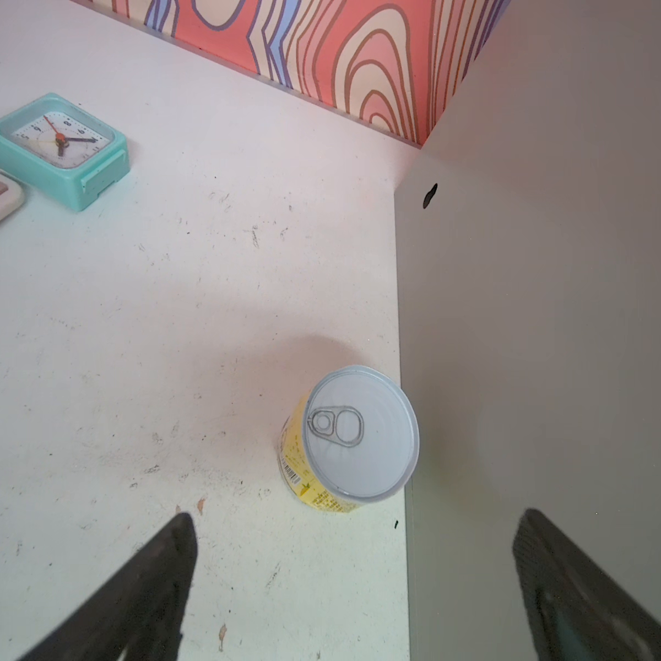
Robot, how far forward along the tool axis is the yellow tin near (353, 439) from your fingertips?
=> 10.2 cm
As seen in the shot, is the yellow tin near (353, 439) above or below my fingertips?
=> above
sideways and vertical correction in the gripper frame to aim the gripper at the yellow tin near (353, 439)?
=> 0.1 cm to the right, then 6.4 cm down
